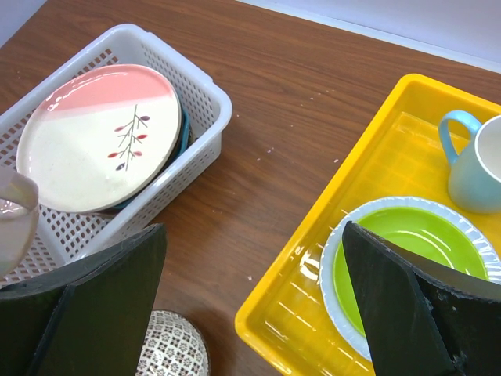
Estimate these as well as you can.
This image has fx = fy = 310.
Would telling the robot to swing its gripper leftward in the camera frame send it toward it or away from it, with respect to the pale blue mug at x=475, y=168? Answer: away from it
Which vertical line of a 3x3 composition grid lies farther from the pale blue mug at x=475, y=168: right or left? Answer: left
